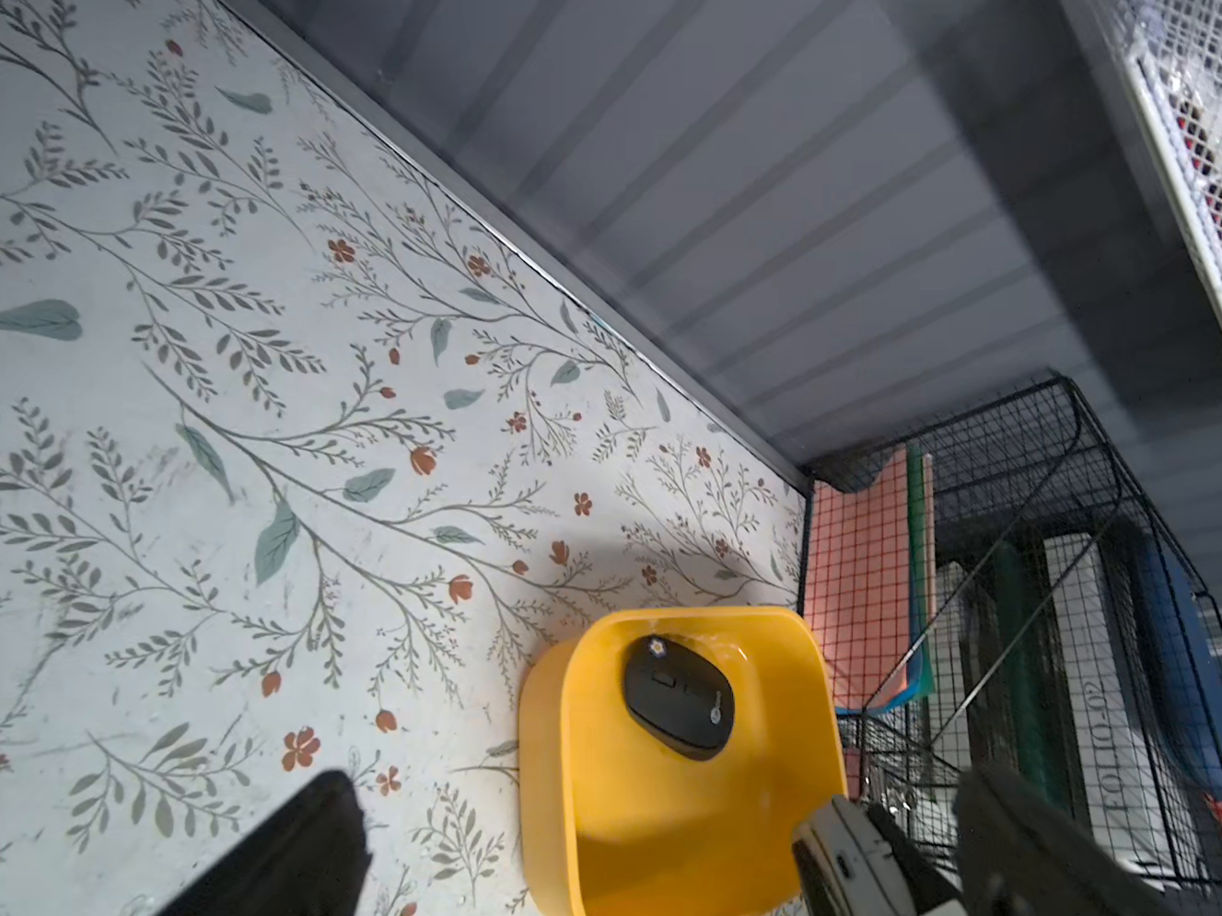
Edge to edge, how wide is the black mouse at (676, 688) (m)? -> 0.058 m.
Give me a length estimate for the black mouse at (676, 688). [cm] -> 8.9 cm.
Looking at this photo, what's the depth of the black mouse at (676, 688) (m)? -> 0.412 m.
